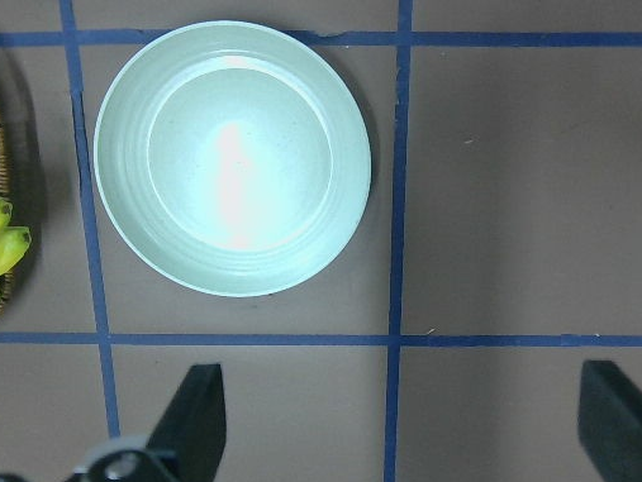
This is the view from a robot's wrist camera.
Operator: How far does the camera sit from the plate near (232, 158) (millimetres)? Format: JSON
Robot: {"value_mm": 445}
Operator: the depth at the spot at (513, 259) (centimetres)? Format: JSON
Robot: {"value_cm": 46}
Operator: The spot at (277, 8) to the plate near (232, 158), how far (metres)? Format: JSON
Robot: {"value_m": 0.11}
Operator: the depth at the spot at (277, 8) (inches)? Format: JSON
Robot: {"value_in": 16}
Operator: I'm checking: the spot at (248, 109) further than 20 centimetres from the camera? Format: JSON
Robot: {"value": true}
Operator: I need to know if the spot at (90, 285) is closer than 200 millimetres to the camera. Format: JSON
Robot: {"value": false}
